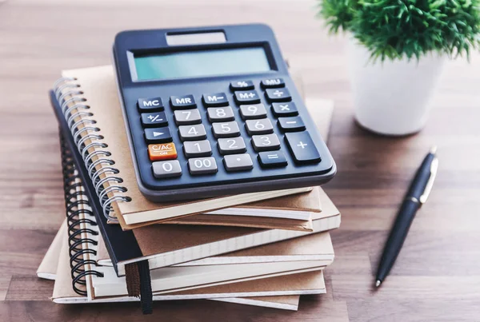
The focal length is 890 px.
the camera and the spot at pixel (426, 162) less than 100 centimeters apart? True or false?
True

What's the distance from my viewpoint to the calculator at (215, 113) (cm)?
59.8 centimeters

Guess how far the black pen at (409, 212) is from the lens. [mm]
650 millimeters

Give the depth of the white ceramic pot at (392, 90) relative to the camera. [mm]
689 millimeters

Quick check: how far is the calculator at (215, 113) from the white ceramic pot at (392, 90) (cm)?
16.4 centimeters

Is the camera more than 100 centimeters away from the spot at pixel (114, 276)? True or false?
False

